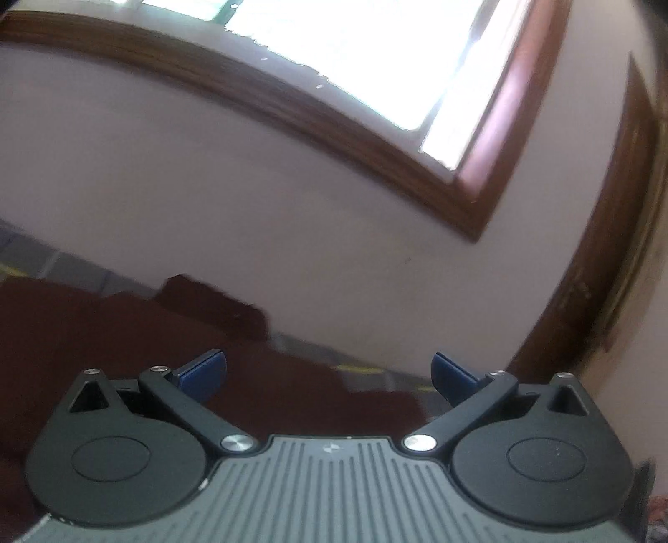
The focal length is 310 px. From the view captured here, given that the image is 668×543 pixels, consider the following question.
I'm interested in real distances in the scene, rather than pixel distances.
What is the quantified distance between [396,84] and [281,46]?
9.53 inches

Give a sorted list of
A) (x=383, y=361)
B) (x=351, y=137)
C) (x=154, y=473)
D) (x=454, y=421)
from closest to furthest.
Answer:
(x=154, y=473) < (x=454, y=421) < (x=351, y=137) < (x=383, y=361)

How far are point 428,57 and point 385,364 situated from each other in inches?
28.21

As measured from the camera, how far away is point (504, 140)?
22.83 inches

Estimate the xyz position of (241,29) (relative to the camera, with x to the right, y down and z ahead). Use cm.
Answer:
(-16.6, -46.2, 41.7)

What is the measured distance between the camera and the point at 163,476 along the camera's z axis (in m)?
0.044

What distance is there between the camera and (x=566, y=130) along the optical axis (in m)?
0.620

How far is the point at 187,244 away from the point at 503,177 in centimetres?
67.6

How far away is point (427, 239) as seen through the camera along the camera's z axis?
0.625 metres

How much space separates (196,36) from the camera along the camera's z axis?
1.215 ft

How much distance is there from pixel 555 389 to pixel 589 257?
117.1 cm

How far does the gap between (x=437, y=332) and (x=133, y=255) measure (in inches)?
26.98

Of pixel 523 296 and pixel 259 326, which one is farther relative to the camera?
pixel 523 296

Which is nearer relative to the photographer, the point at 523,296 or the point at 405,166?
the point at 405,166

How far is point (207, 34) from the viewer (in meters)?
0.380

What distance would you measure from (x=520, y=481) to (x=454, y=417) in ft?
0.092

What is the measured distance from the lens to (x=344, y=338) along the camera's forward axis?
654 millimetres

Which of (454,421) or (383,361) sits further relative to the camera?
(383,361)

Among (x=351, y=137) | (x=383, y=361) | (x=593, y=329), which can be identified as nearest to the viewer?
(x=351, y=137)

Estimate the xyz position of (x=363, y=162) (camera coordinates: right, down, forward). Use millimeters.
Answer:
(56, -208, 519)

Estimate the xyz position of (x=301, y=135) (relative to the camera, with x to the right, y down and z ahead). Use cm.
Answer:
(-5.0, -23.8, 47.4)

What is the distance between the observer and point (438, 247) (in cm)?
64.4

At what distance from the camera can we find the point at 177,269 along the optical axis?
49.0 cm
